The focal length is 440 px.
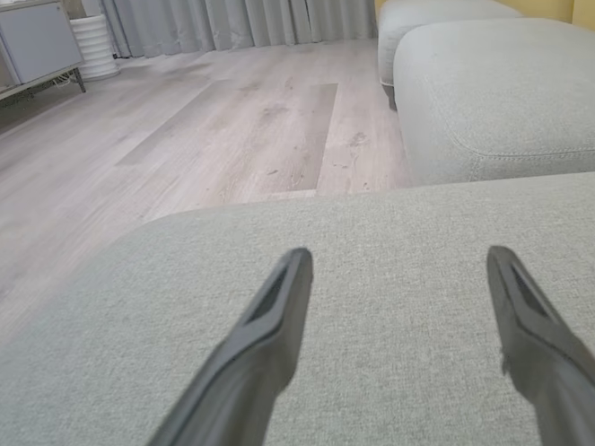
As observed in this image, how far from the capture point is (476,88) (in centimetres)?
70.1

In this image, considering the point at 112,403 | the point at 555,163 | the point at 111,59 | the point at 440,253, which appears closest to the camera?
the point at 112,403

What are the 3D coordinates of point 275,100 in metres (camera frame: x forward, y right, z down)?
(2.142, -0.091, -0.574)

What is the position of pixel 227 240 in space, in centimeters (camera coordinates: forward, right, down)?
(37.8, -5.4, 1.4)

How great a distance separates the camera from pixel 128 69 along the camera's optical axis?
3317mm

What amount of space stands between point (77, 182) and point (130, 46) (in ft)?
8.30

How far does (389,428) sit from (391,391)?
1.9cm

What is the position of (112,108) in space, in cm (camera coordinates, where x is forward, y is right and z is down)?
(241.9, -89.2, -56.9)

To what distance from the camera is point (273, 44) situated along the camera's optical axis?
3.57m

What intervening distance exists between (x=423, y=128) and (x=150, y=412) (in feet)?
2.20

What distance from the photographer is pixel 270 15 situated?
348.0 centimetres

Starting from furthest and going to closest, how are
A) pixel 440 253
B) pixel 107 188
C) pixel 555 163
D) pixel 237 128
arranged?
pixel 237 128 > pixel 107 188 > pixel 555 163 > pixel 440 253

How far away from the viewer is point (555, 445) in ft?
0.20

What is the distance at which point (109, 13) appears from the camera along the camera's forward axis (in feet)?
11.92

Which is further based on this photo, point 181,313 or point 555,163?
point 555,163

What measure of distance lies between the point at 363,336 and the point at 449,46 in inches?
38.68

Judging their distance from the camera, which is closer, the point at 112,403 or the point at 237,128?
the point at 112,403

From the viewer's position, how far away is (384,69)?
174.9cm

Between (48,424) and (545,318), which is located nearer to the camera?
(545,318)

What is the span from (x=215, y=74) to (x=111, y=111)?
695 millimetres

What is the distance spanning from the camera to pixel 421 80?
0.90 meters

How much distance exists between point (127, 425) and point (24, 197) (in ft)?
5.02

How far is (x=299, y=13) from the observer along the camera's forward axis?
3.44m
